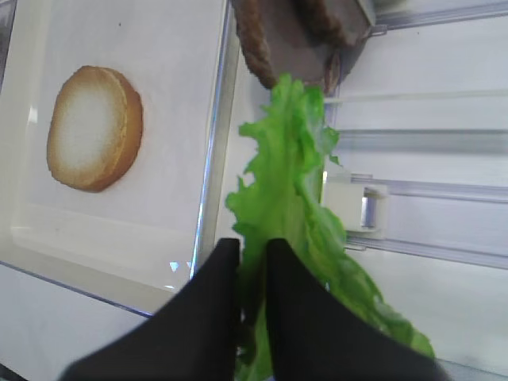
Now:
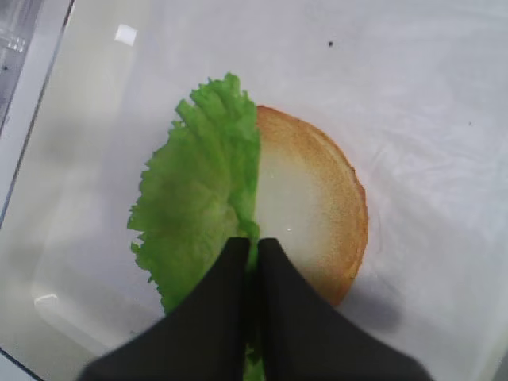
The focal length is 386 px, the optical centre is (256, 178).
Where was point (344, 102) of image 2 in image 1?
[130, 50]
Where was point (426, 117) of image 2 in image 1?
[163, 40]
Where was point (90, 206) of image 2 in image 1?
[32, 165]
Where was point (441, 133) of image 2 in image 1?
[170, 45]
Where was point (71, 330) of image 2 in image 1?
[30, 243]
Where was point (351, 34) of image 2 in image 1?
[128, 16]
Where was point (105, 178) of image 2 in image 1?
[37, 145]
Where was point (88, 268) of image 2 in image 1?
[34, 201]
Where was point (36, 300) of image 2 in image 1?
[13, 234]
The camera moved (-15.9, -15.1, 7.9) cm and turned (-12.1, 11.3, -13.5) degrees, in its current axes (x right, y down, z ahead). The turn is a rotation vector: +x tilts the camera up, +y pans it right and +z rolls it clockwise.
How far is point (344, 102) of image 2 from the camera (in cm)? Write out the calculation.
In image 1: (130, 50)
Lens distortion: small
Without the rotation = (130, 50) rotated by (12.1, -11.3, 13.5) degrees = (71, -108)
Parallax in x = 71 - 344 = -273 px
Pixels from centre = 71 - 256 = -185 px
Depth = (focal length · move right - pixels from centre · move ahead) / parallax = (386 · (-15.9) - (-185) · 7.9) / (-273) = (-6137.4 - (-1461.5)) / (-273) = -4675.9 / (-273) = 17.1 cm
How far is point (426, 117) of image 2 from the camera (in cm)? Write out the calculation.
In image 1: (163, 40)
Lens distortion: small
Without the rotation = (163, 40) rotated by (12.1, -11.3, 13.5) degrees = (115, -106)
Parallax in x = 115 - 426 = -311 px
Pixels from centre = 115 - 256 = -141 px
Depth = (focal length · move right - pixels from centre · move ahead) / parallax = (386 · (-15.9) - (-141) · 7.9) / (-311) = (-6137.4 - (-1113.9)) / (-311) = -5023.5 / (-311) = 16.2 cm
